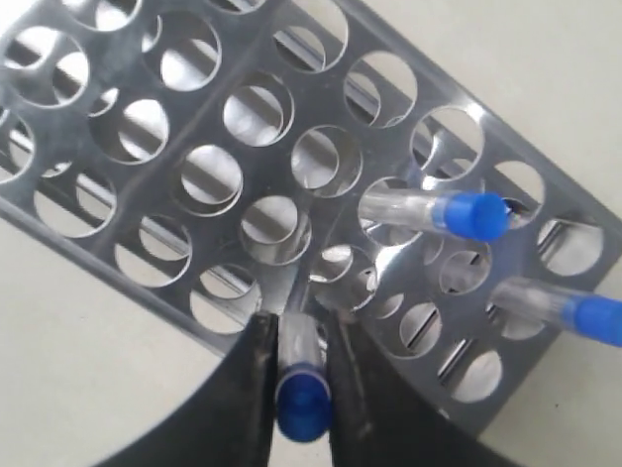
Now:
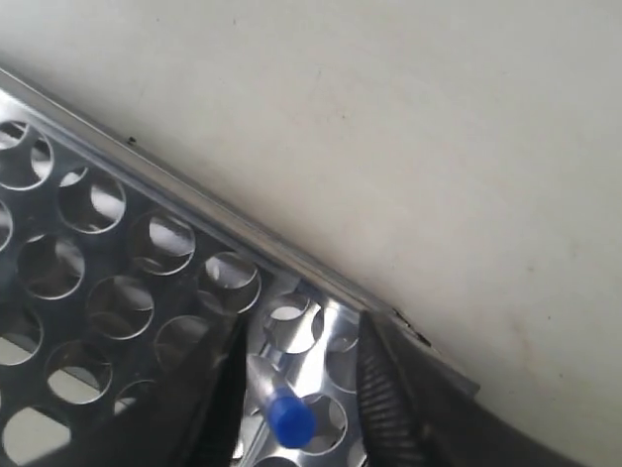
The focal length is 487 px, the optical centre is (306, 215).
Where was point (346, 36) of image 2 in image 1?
out of view
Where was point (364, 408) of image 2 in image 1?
on the gripper
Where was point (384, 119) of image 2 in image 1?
out of view
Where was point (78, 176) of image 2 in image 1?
out of view
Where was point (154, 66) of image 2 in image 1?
out of view
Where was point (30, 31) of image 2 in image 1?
out of view
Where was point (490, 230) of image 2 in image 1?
[607, 129]
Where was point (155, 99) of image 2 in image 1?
out of view
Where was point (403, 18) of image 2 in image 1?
out of view
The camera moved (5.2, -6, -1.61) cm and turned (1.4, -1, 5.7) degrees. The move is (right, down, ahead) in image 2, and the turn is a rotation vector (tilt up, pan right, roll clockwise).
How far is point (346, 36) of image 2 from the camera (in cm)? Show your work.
In image 1: out of view, so can't triangulate
Depth ≈ 24.4 cm
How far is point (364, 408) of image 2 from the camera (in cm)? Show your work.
In image 1: it moves with the camera, so can't triangulate
Depth ≈ 10.9 cm
